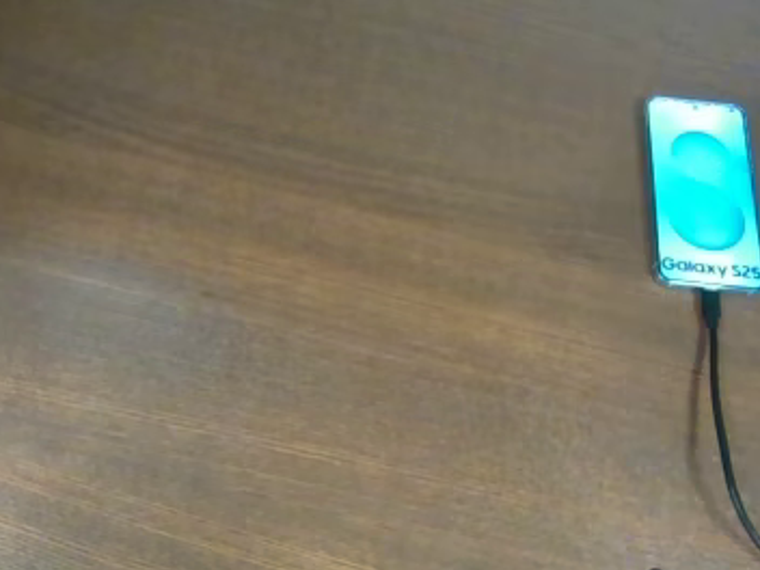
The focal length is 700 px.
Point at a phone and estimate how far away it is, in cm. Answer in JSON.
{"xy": [711, 255], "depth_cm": 45.1}
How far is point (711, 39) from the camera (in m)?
0.53
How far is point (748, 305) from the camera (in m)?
0.45
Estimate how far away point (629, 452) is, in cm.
41.0
